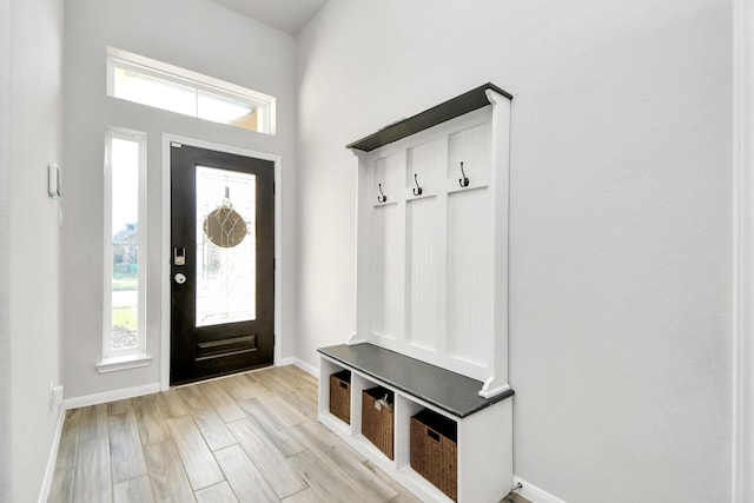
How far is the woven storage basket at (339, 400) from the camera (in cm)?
220.1
